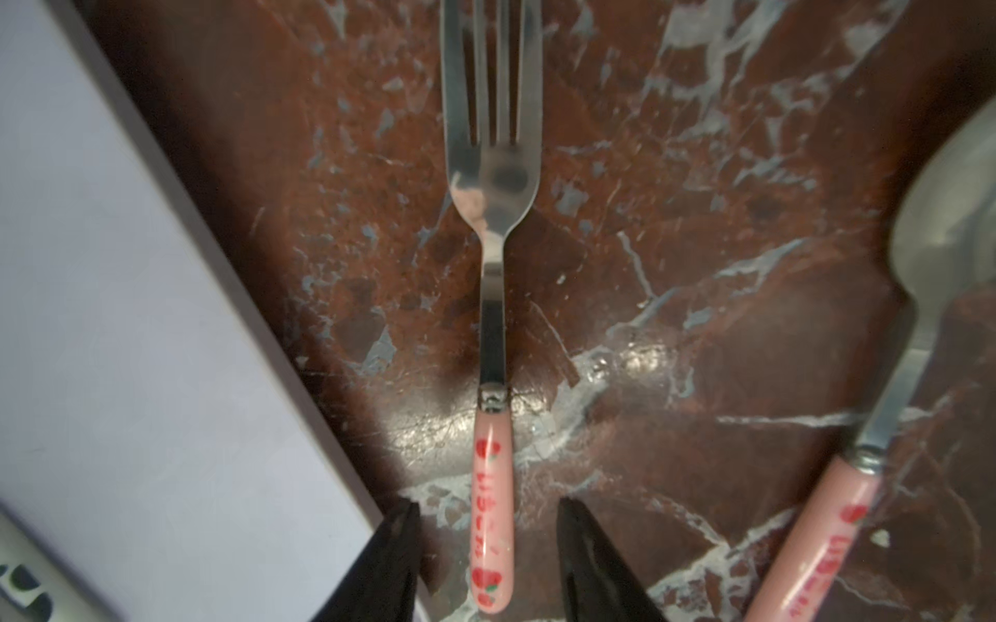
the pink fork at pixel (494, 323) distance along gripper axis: 2.2 cm
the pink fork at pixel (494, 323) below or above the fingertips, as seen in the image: above
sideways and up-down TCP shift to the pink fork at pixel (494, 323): right 0.1 cm / up 4.2 cm
